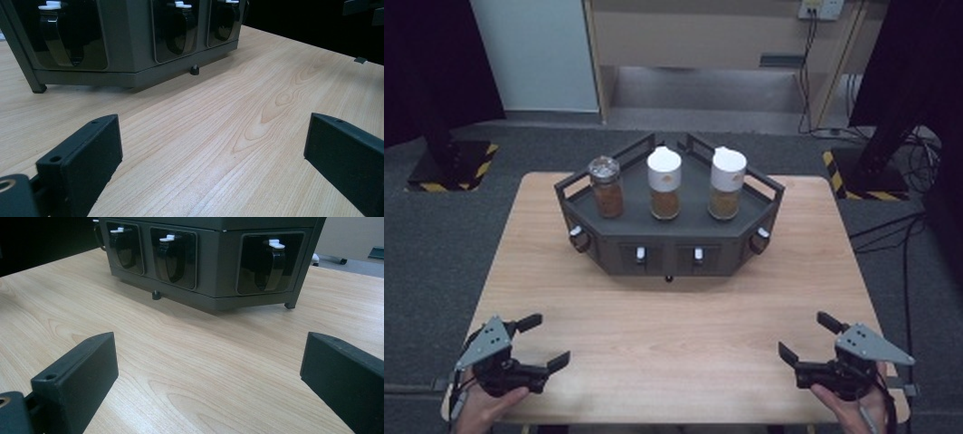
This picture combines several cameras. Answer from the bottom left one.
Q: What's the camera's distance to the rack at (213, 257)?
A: 10 in
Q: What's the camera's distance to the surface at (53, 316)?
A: 13 in
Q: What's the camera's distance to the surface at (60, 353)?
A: 10 in
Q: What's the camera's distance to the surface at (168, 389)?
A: 8 in
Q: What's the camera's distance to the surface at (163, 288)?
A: 13 in
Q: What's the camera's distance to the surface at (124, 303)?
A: 14 in
